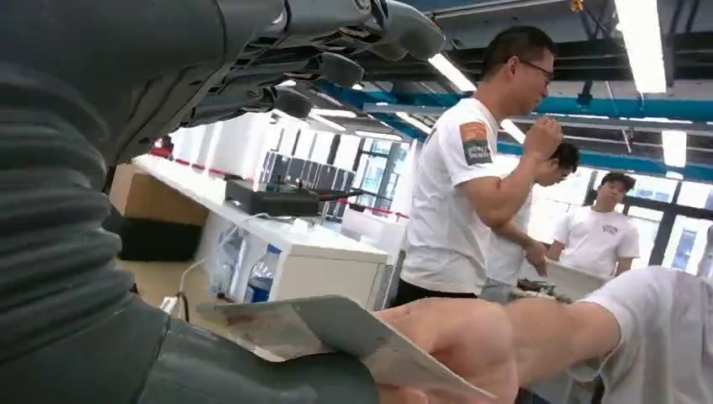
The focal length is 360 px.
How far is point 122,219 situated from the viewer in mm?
914

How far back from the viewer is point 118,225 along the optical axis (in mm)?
912

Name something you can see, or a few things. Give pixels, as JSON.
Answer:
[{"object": "pale card", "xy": [336, 337]}]

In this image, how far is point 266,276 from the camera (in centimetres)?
52.4
